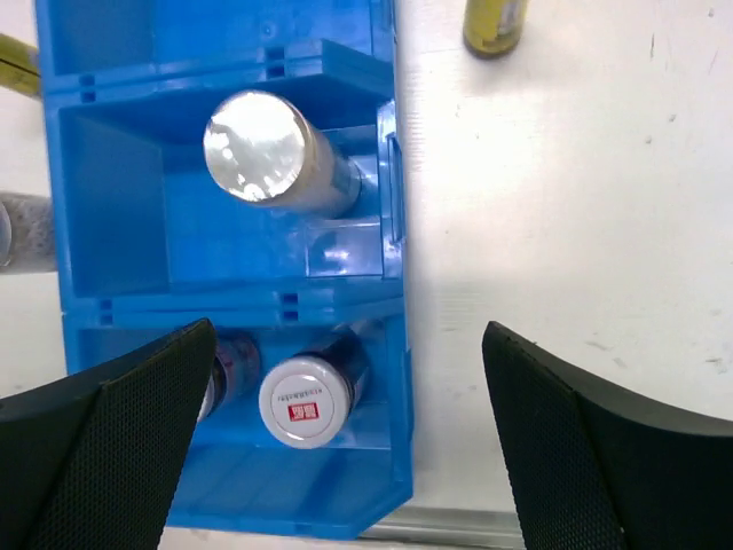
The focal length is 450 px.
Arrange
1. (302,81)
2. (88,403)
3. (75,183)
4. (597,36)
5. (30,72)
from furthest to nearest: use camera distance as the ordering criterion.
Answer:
(30,72) > (597,36) > (75,183) > (302,81) > (88,403)

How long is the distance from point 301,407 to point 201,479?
0.421 feet

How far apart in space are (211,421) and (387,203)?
265 millimetres

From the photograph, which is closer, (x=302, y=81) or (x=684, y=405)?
(x=302, y=81)

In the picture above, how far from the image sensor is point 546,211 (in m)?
0.352

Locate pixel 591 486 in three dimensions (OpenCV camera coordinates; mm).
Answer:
(39, 36, 77)

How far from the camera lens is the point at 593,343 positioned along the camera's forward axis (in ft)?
1.158

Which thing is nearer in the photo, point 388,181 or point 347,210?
point 388,181

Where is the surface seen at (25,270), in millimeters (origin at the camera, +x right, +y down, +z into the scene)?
(-244, -8, 317)

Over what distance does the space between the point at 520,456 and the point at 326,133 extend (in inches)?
12.72

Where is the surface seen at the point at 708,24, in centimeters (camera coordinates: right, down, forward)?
(24.7, -18.6, 32.2)

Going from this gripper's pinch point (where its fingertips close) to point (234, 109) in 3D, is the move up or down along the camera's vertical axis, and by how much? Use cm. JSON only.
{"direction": "up", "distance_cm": 10.7}

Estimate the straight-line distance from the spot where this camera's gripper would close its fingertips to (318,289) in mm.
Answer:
131

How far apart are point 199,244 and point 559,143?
0.317 meters

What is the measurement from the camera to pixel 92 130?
1.082 feet

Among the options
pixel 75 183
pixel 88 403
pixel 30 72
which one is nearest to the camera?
pixel 88 403

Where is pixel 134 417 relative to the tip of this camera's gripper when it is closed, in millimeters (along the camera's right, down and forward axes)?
(-46, 14, -50)

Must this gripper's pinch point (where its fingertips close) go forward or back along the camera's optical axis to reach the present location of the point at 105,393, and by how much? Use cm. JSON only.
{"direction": "back", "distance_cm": 6.0}

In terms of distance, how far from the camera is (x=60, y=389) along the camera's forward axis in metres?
0.089

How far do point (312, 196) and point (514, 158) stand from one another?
0.177 meters

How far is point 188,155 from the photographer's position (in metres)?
0.403

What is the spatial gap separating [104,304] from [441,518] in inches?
12.68

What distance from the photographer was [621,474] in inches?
2.68

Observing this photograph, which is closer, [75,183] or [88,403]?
[88,403]

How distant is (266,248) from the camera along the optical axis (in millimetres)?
396

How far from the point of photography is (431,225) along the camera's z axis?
0.370 m

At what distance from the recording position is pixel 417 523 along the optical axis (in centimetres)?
39.3
